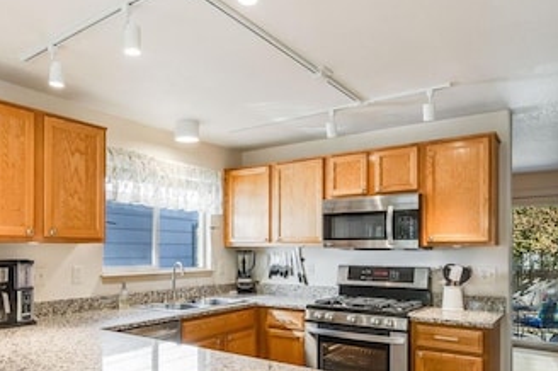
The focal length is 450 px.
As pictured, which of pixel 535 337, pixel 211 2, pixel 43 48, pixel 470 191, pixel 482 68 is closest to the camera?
pixel 211 2

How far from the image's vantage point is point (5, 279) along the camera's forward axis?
2.43 m

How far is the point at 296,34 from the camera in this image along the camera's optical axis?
7.62 feet

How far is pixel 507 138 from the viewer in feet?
11.7

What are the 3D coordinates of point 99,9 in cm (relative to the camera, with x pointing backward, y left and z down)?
(-200, 78, -74)

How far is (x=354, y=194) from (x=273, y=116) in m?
0.92

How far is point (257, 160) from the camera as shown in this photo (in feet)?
15.6

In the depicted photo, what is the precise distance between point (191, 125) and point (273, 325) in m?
1.78

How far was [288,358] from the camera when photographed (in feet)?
11.8

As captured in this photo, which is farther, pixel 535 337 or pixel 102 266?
pixel 535 337

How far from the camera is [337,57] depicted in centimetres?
259

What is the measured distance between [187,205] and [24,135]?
5.53 feet

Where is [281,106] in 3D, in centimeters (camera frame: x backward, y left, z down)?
(-340, 0, -55)

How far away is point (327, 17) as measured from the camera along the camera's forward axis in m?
2.17

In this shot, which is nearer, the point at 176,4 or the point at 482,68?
the point at 176,4

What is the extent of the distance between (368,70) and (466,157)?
3.75ft

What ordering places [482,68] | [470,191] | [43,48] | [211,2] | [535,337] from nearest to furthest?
[211,2], [43,48], [482,68], [470,191], [535,337]

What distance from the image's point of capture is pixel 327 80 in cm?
283

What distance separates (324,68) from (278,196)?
1.71 m

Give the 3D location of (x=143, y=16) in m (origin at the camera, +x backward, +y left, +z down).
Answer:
(-2.08, 0.61, -0.74)

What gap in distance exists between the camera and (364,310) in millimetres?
3364

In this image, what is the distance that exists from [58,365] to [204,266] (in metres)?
2.67

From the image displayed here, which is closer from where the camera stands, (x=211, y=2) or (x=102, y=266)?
(x=211, y=2)
